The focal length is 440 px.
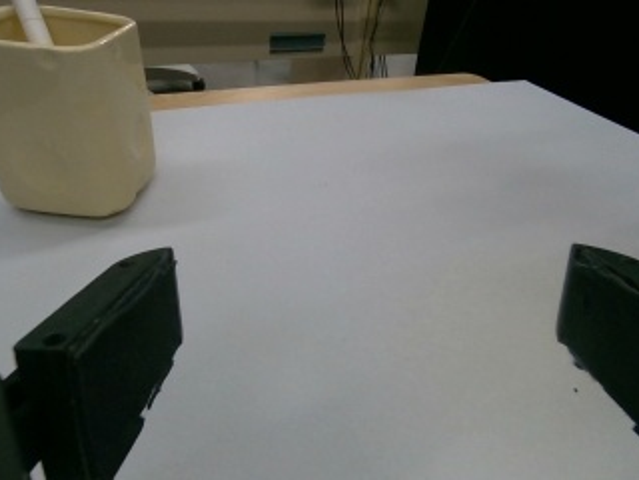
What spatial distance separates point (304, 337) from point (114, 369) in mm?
168

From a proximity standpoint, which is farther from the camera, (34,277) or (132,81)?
(132,81)

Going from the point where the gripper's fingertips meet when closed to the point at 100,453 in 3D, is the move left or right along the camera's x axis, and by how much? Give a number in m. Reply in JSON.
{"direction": "left", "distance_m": 0.042}

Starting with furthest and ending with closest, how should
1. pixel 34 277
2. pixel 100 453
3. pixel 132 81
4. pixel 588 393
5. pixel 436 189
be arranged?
1. pixel 436 189
2. pixel 132 81
3. pixel 34 277
4. pixel 588 393
5. pixel 100 453

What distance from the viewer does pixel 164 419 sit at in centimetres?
18.8

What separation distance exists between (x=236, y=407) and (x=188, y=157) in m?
0.23

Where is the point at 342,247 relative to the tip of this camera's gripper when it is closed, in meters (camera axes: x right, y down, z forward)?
(0.005, -0.003, 0.179)

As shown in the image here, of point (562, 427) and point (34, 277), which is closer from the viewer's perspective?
point (562, 427)

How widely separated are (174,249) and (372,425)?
0.16 m

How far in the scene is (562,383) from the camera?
0.734ft

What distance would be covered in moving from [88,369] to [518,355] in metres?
0.23

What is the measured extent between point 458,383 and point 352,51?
158.5 cm

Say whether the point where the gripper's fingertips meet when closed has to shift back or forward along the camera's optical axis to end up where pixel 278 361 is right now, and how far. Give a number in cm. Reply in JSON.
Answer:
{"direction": "forward", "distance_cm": 10.4}

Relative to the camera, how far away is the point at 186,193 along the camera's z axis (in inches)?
12.79

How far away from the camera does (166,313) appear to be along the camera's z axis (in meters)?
0.08

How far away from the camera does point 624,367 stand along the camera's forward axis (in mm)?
74

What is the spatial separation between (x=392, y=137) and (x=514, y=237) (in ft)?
0.55

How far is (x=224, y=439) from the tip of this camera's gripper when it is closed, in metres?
0.12

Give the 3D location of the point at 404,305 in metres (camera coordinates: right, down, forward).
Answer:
(0.050, 0.038, 0.256)

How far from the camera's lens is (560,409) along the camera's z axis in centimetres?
21.2

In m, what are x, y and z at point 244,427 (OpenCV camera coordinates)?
(-0.033, 0.082, 0.189)

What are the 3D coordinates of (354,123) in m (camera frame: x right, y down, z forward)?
(0.037, -0.123, 0.456)

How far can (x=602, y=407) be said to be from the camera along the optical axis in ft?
0.70

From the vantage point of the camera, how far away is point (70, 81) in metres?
0.23

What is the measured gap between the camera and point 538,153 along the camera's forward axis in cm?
44.4

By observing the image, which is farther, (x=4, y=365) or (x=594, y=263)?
(x=4, y=365)

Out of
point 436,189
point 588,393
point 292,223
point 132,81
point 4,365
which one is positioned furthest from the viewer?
point 436,189
